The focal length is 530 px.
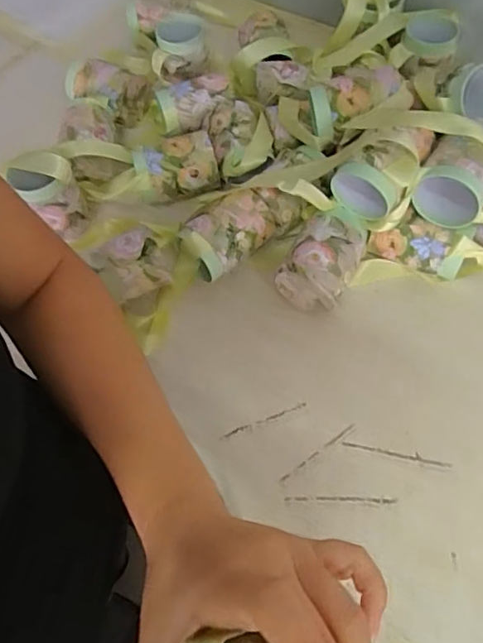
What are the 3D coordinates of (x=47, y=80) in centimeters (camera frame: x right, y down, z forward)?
(-30.4, -38.6, 80.7)

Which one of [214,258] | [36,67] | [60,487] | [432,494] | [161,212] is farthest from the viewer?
[36,67]

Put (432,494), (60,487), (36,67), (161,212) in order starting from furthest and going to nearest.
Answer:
1. (36,67)
2. (161,212)
3. (432,494)
4. (60,487)

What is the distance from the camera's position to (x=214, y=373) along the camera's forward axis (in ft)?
1.85

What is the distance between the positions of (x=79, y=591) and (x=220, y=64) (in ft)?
2.18

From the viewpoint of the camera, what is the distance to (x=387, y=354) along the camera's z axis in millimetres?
558

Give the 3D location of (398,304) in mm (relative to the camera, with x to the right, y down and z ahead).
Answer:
(171, -24, 582)

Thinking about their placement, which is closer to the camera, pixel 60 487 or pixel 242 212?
pixel 60 487

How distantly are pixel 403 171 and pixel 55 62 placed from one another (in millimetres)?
589

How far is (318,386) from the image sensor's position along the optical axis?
552mm

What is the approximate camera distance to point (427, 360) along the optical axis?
0.55m

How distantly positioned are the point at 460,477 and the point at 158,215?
45.0 cm

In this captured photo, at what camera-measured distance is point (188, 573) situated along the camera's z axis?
0.819 feet

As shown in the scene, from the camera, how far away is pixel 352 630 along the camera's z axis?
0.752 feet

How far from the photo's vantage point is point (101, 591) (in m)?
0.31

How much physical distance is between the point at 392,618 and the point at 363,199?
0.39m

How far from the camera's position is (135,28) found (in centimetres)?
76.5

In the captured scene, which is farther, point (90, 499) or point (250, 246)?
point (250, 246)

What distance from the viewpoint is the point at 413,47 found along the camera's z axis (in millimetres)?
655

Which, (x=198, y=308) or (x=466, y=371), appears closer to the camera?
(x=466, y=371)

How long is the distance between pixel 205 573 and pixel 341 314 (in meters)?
0.38

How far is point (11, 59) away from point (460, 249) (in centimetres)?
74.1

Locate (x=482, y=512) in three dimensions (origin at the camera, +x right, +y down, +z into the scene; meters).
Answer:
(0.216, 0.166, 0.497)
